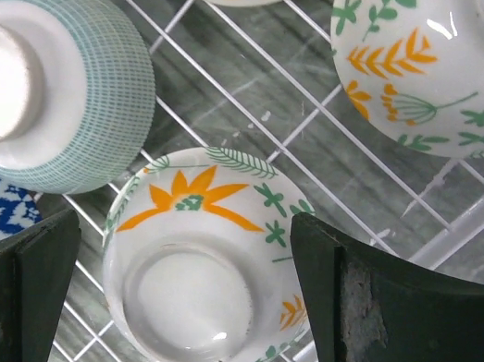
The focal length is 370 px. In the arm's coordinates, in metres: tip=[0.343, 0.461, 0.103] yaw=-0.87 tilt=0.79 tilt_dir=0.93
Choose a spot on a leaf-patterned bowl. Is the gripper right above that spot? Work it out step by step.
Leaf-patterned bowl: at (203, 289)
Where the gripper would land: (191, 214)
Offset right in the image ≈ 0.007 m
Offset up in the image ≈ -0.028 m
Image right, in the arm's axes = (cos(yaw), sin(yaw)) = (cos(-0.87), sin(-0.87)) = (0.645, -0.764)
Image up, in the arm's axes = (-sin(yaw), cos(yaw)) = (0.764, 0.645)
Move = offset right × image right + offset up × image up = 0.007 × (0.645, -0.764) + (-0.028) × (0.764, 0.645) = (-0.017, -0.023) m
New position = tip + move = (0.343, 0.461) + (-0.017, -0.023) = (0.326, 0.438) m
Length of the move = √((-0.017)² + (-0.023)²) = 0.029 m
Lined up (within 0.02 m)? 0.029 ≥ 0.02, so no
